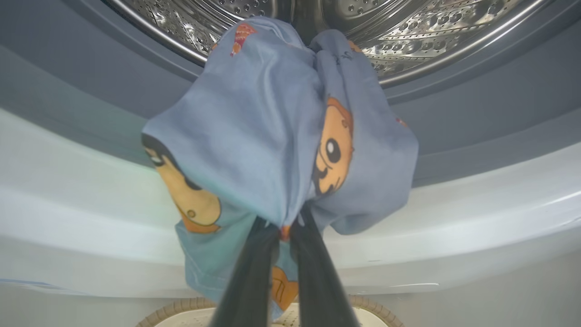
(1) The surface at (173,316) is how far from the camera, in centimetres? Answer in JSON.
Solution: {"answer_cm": 20.3}
